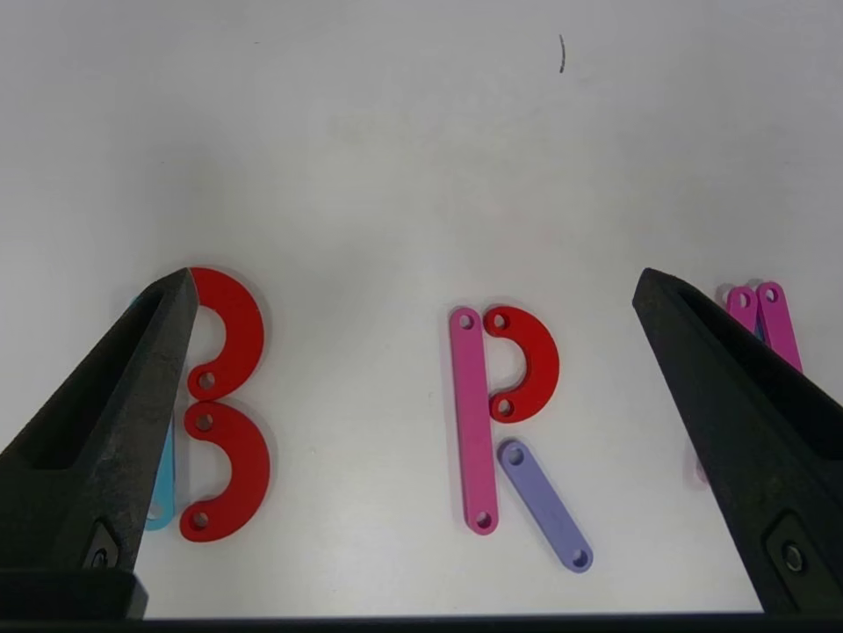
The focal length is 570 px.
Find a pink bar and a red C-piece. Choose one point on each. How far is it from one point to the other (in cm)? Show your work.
Pink bar: pixel (465, 328), depth ~ 33.8 cm
Red C-piece: pixel (512, 323), depth ~ 34.2 cm
Difference across the image ~ 2.9 cm
Depth difference = 34.2 - 33.8 = 0.4 cm
Distance = sqrt(difference across the image**2 + depth difference**2) = sqrt(2.9**2 + 0.4**2) = 2.9 cm
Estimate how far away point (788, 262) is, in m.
0.387
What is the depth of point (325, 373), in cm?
32.2
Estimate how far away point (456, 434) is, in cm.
33.2
